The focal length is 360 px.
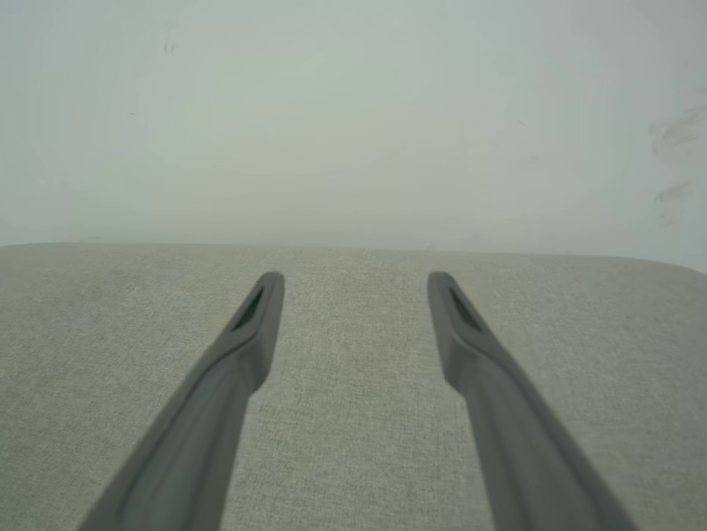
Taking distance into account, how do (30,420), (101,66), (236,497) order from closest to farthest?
(236,497) < (30,420) < (101,66)

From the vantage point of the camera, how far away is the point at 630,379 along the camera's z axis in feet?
0.88

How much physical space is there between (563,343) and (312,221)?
44.8 centimetres

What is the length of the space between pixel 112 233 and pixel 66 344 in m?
0.49

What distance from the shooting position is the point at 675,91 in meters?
0.46

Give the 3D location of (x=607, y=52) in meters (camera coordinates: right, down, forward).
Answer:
(0.328, -0.275, 0.448)

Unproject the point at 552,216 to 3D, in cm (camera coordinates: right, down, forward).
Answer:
(31.8, -7.9, 57.1)

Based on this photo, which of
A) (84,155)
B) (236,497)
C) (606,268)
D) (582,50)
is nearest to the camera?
(236,497)

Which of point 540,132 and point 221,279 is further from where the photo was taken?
point 540,132

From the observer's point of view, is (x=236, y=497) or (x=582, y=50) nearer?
(x=236, y=497)

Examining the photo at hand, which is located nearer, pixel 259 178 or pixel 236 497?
pixel 236 497

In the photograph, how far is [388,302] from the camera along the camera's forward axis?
356mm

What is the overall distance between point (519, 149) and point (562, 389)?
1.259 feet

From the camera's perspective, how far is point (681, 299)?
0.35m

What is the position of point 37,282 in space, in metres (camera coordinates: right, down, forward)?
(-0.396, 0.021, 0.433)

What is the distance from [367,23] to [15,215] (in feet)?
2.79

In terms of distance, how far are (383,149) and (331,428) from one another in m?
0.43

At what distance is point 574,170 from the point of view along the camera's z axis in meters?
0.53

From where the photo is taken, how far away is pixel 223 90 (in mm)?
548

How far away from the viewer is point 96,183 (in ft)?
2.22

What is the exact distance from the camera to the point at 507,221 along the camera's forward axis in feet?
1.92

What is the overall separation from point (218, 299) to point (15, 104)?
62.6 centimetres

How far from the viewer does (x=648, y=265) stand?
1.377 feet
